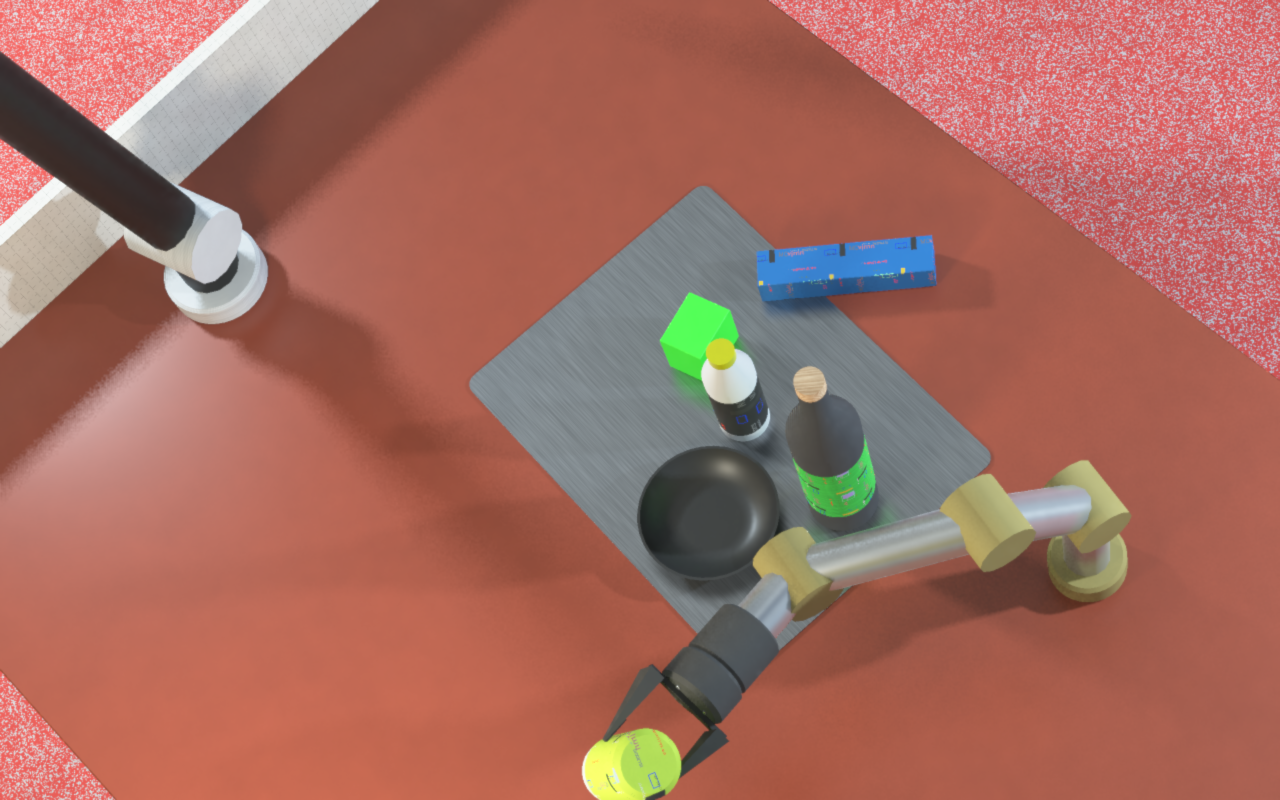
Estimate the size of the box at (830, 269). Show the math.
Real size ≈ 19.5 cm
Edges: (757, 276), (934, 260)
Apparent size = √((934 − 757)² + (276 − 260)²) = 178 px
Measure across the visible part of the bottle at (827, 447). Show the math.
Real size ≈ 7.2 cm
Edges: (793, 457), (864, 438)
Apparent size = √((864 − 793)² + (457 − 438)²) = 73 px
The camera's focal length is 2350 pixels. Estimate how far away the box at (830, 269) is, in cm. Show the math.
Distance = focal length × real size / apparent size = 2350 × 19.5 / 178 = 257.4 cm
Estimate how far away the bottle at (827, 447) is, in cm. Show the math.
Distance = focal length × real size / apparent size = 2350 × 7.2 / 73 = 231.8 cm
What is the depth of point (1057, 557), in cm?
240.4
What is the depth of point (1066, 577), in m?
2.394
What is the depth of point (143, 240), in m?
2.637
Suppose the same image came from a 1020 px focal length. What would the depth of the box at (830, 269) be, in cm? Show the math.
Distance = focal length × real size / apparent size = 1020 × 19.5 / 178 = 111.7 cm
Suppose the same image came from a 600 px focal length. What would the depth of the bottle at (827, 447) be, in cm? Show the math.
Distance = focal length × real size / apparent size = 600 × 7.2 / 73 = 59.2 cm
